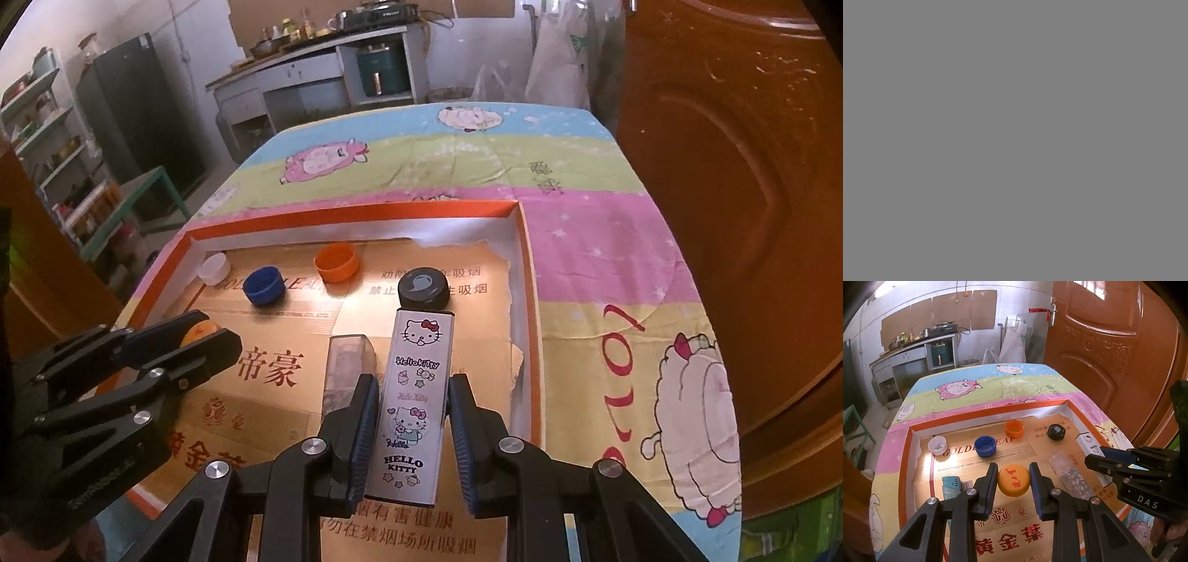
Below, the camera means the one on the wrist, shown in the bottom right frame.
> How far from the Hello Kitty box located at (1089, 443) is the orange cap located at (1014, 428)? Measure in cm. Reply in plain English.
The Hello Kitty box located at (1089, 443) lies at a distance from the orange cap located at (1014, 428) of about 11.7 cm.
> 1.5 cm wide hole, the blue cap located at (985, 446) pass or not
no
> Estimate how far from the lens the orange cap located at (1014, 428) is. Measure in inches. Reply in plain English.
From the viewpoint of this photo, the orange cap located at (1014, 428) is 8.5 in away.
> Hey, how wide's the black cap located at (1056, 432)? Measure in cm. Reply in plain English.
For the black cap located at (1056, 432), the width is 2.9 cm.
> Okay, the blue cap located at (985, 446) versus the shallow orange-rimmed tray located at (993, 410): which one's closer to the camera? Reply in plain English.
Of the two, the blue cap located at (985, 446) and the shallow orange-rimmed tray located at (993, 410), the one nearest the camera is the blue cap.
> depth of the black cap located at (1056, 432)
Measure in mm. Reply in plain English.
The estimated depth of the black cap located at (1056, 432) from the camera is 205 mm.
